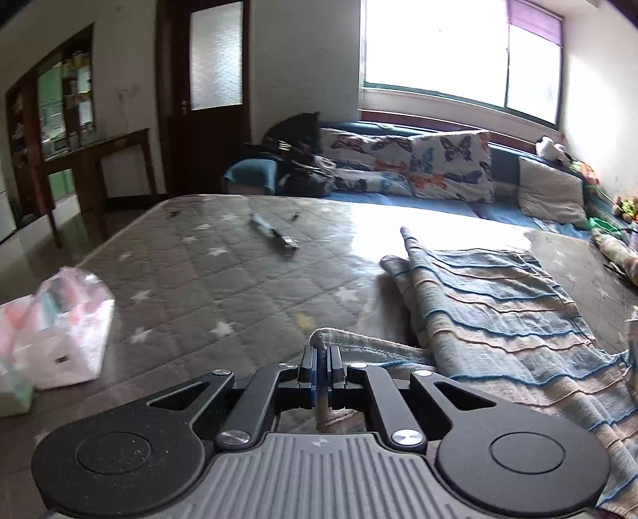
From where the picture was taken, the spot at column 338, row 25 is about 1.45 m away.
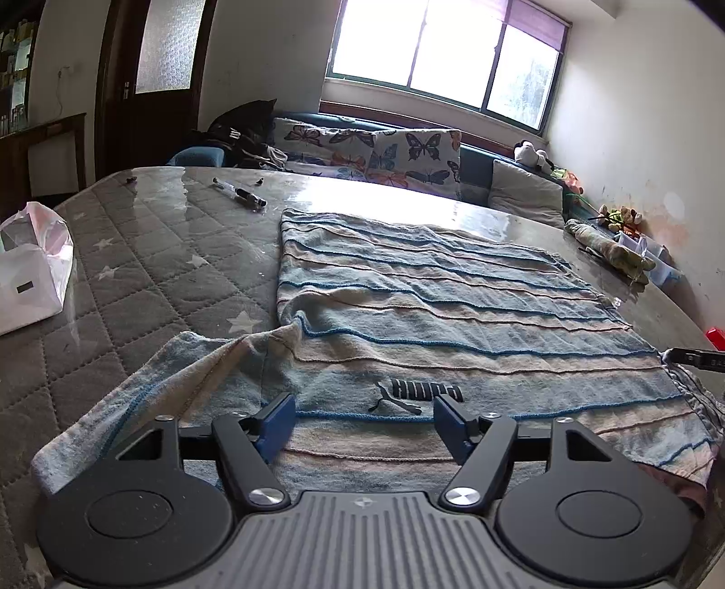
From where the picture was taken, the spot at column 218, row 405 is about 0.15 m away.
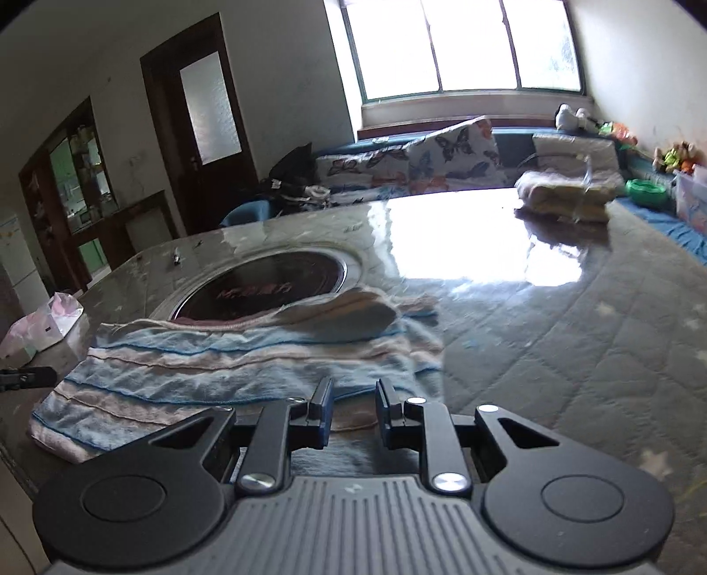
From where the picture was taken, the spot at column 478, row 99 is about 2.17 m away.
